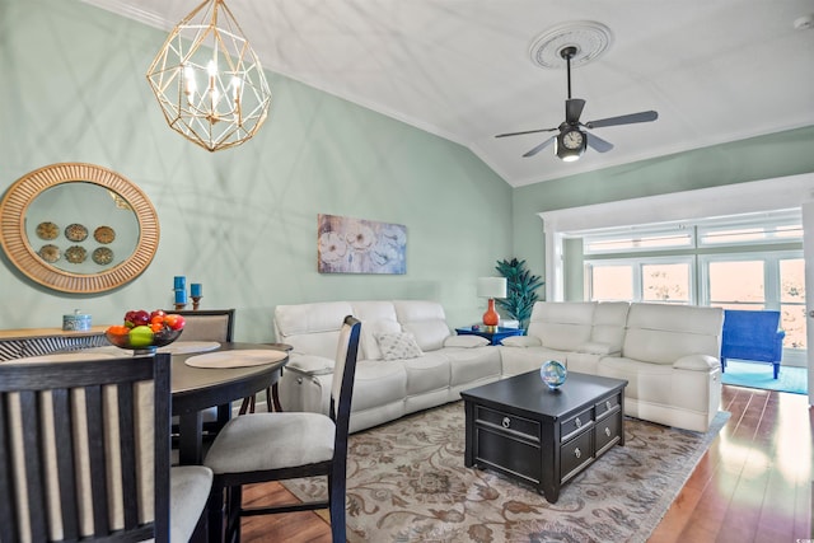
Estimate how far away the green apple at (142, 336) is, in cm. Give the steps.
Opposite edges: (128, 336), (153, 336)
Physical span ≈ 9.8 cm
Span in pixels = 153 - 128 = 25 px
Focal length ≈ 400 px
Depth = focal length * physical span / span in pixels = 400 * 9.8 / 25 = 156.8 cm
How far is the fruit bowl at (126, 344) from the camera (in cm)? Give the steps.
Opposite edges: (105, 335), (182, 333)
Physical span ≈ 30.3 cm
Span in pixels = sqrt((182 - 105)^2 + (335 - 333)^2) = 77 px
Depth = focal length * physical span / span in pixels = 400 * 30.3 / 77 = 157.4 cm
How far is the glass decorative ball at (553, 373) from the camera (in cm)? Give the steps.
Opposite edges: (553, 360), (553, 390)
Physical span ≈ 20.6 cm
Span in pixels = 390 - 360 = 30 px
Depth = focal length * physical span / span in pixels = 400 * 20.6 / 30 = 274.7 cm
